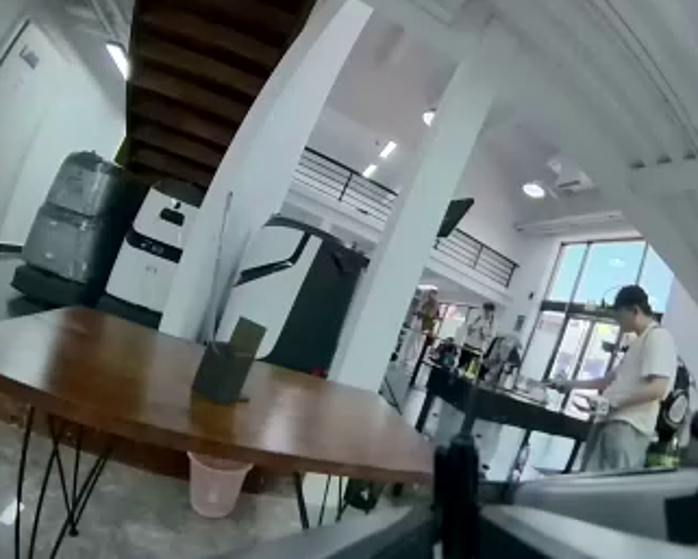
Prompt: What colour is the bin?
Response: Pale pink

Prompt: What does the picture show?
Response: A tilted view of a bright indoor space with a wooden table in front, large white and black machines behind it, a staircase above, and people near a dark table on the right.

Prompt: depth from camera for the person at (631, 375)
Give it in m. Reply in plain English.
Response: The camera is 1.10 m from the person at (631, 375).

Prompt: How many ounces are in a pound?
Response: There are 16 ounces in a pound.

